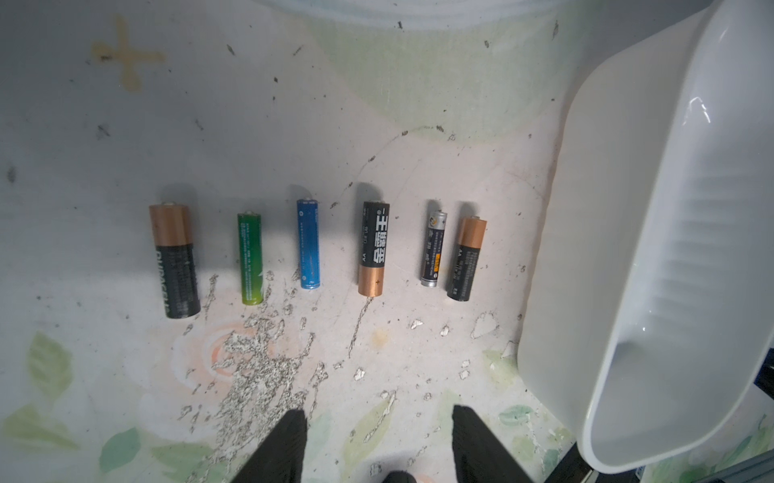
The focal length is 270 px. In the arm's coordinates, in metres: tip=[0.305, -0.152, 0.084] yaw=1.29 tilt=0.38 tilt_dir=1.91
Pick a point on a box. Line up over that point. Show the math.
Box: pixel (653, 250)
Going straight down, the gripper lands at: (341, 316)
Error right in the image ≈ 0.255 m
Error up in the image ≈ 0.022 m
Image right, in the arm's axes = (cos(yaw), sin(yaw)) = (cos(1.29), sin(1.29)) = (0.277, 0.961)
Image up, in the arm's axes = (-sin(yaw), cos(yaw)) = (-0.961, 0.277)
Move = error right × image right + error up × image up = 0.255 × (0.277, 0.961) + 0.022 × (-0.961, 0.277) = (0.049, 0.251) m
New position = tip + move = (0.305, -0.152) + (0.049, 0.251) = (0.354, 0.099) m
Distance to move = √(0.049² + 0.251²) = 0.256 m
Already lined up (within 0.02 m)? 0.256 ≥ 0.02, so no
